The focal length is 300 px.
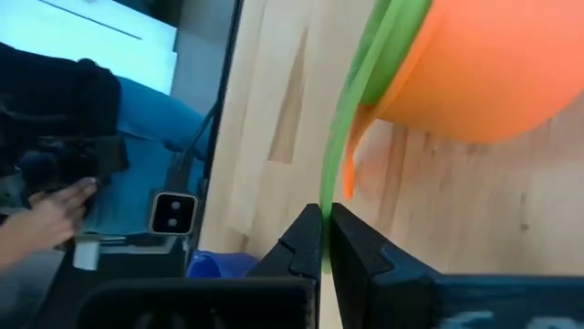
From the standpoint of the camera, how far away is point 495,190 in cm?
12.8

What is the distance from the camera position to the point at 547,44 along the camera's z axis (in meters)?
0.09

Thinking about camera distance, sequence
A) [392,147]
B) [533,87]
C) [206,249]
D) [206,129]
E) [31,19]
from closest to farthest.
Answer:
[533,87]
[392,147]
[206,249]
[206,129]
[31,19]

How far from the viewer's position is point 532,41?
9.0cm

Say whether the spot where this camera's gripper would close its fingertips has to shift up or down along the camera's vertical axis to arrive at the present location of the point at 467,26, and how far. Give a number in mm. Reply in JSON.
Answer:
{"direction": "up", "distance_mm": 58}

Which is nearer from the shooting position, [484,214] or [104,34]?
[484,214]

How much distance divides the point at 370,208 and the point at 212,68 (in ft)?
8.51

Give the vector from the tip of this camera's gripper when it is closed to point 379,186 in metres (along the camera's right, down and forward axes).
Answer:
(0.037, -0.006, 0.063)

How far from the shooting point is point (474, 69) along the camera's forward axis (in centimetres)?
9.2

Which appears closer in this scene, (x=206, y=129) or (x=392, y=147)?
(x=392, y=147)

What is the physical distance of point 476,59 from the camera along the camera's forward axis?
0.295 ft

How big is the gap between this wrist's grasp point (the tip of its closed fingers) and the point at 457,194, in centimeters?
7.2

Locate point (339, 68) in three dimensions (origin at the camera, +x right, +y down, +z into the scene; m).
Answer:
(0.030, -0.069, 0.209)

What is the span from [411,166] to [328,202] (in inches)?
3.12

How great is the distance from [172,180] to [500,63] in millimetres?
306

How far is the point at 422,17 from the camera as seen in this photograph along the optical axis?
7.9cm

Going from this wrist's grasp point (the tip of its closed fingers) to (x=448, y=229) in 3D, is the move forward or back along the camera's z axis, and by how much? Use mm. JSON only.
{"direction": "forward", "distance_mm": 31}

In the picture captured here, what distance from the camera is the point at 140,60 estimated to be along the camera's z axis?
9.494ft

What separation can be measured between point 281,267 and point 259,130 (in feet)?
0.73

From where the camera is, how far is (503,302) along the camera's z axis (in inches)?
1.37

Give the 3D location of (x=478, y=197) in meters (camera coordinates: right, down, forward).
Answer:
(0.082, 0.014, 0.133)

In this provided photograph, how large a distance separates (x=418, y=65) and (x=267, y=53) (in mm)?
220

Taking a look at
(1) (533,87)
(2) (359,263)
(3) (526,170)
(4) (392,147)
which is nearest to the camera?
(2) (359,263)

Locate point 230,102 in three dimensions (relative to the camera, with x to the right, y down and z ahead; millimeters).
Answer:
(-73, -69, 325)

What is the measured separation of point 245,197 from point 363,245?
0.21 meters

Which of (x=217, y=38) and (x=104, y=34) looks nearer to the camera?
(x=217, y=38)

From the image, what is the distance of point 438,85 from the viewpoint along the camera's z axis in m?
0.10
